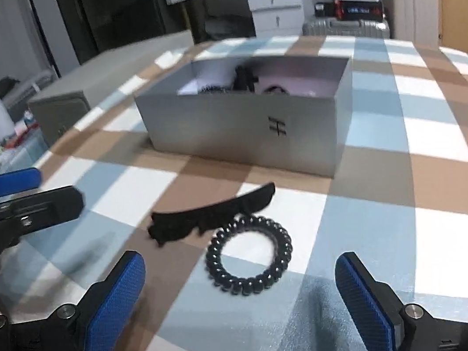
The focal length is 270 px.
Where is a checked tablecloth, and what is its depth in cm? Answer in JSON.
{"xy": [432, 182], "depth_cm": 16.8}
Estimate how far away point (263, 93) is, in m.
0.174
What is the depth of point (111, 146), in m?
0.311
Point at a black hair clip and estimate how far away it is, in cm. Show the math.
Pixel: (213, 217)
Endpoints: (147, 232), (270, 200)
Size in the image = sqrt((270 - 147)^2 + (232 - 200)^2) = 127 px
True size ≈ 8.8 cm
Depth = focal length * true size / size in the image = 270 * 8.8 / 127 = 18.7 cm
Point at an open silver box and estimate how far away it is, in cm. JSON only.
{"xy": [252, 134], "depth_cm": 20.2}
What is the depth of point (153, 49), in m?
0.552
